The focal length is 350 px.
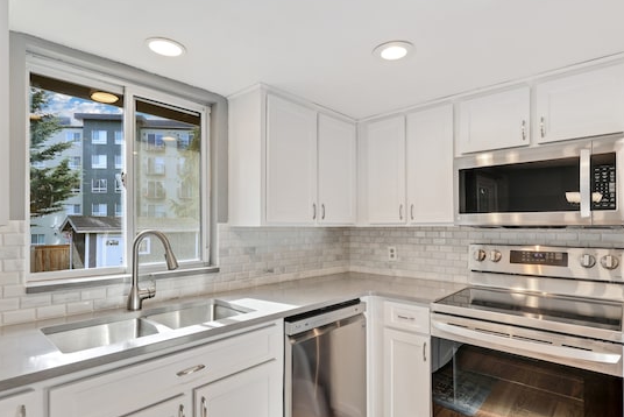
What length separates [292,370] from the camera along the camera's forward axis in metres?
1.75

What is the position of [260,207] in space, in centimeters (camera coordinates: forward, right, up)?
(212, -31, 0)

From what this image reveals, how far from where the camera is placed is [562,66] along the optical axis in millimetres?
1818

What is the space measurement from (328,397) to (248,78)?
1.85m

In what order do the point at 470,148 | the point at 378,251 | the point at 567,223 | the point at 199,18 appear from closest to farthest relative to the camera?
the point at 199,18 → the point at 567,223 → the point at 470,148 → the point at 378,251

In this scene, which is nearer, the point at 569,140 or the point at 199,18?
the point at 199,18

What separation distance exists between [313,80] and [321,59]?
10.8 inches

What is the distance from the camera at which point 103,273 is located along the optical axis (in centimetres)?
188

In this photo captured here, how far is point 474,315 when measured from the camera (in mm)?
1727

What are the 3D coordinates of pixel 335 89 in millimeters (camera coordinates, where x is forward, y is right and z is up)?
(2185, 149, 725)

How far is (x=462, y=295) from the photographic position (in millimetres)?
2076

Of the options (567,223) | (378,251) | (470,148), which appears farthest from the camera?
(378,251)

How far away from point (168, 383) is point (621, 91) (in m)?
2.41

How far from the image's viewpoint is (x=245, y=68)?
6.29 feet

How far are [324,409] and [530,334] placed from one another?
3.67ft

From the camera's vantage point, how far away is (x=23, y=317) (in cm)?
157

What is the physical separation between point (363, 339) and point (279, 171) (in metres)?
1.16

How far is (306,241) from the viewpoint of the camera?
2881 millimetres

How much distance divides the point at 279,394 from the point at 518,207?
62.8 inches

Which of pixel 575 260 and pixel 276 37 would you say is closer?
pixel 276 37

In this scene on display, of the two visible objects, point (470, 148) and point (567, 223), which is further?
point (470, 148)

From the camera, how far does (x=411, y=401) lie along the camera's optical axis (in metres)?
1.98

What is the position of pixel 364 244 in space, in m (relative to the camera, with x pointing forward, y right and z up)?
(3.09, 0.47, -0.32)
